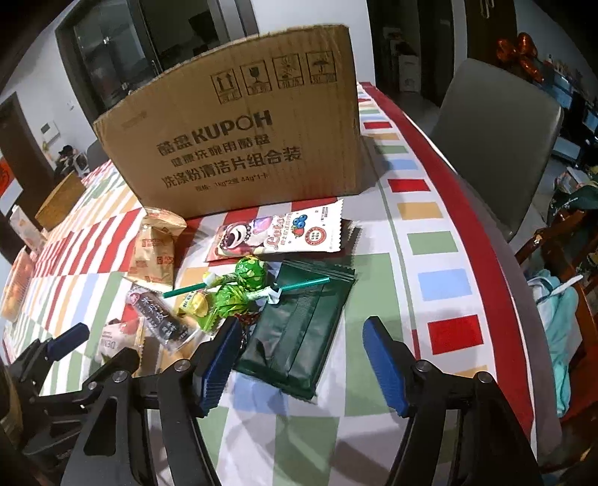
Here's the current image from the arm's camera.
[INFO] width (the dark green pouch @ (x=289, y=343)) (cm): 4.6
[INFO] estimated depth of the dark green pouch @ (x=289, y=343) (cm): 12.8
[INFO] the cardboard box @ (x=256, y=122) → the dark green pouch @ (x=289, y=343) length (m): 0.149
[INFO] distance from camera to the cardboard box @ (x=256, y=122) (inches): 5.6
